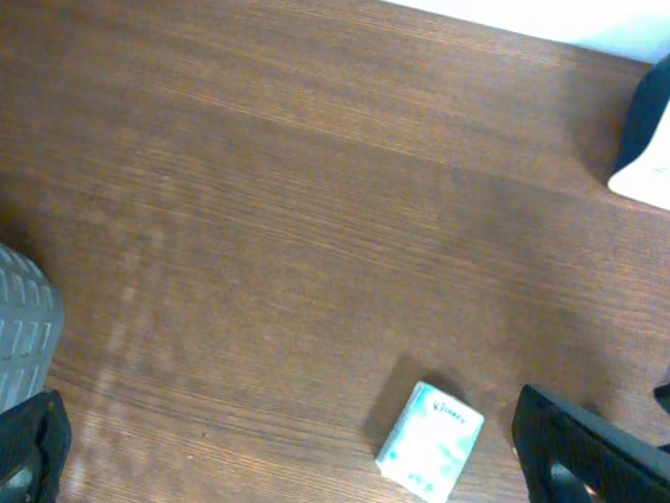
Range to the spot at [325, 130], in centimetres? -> 42 cm
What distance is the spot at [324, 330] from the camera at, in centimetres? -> 38 cm
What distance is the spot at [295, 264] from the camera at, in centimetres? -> 39 cm
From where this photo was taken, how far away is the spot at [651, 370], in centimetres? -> 40 cm
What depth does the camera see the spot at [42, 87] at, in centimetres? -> 40 cm
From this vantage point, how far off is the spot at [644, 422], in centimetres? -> 39 cm
